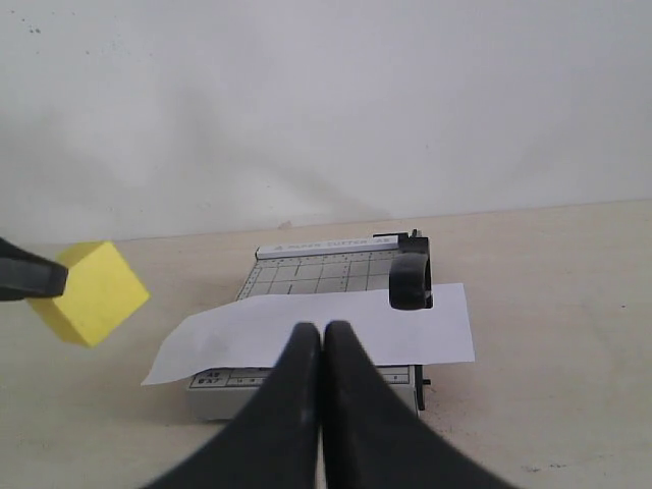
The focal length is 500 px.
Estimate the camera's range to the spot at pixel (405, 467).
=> approx. 63mm
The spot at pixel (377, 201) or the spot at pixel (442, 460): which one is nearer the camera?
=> the spot at pixel (442, 460)
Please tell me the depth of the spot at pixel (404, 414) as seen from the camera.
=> approx. 78mm
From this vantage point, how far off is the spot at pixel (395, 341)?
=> approx. 398mm
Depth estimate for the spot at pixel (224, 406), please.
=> approx. 395mm
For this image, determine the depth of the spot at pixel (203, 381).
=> approx. 400mm
